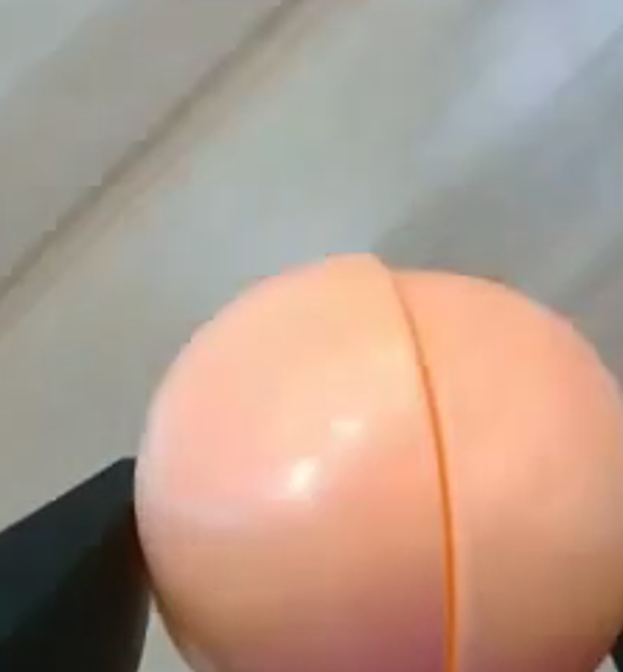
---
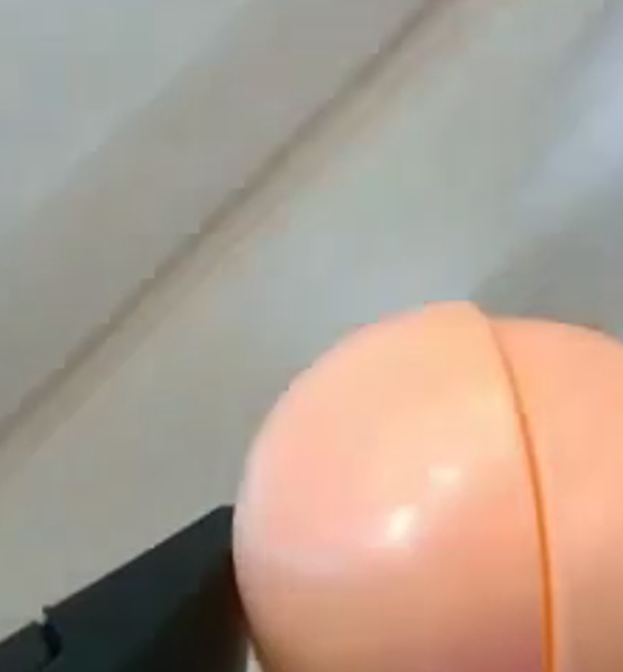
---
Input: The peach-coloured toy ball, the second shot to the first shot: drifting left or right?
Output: left
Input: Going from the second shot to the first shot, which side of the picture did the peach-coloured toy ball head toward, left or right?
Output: left
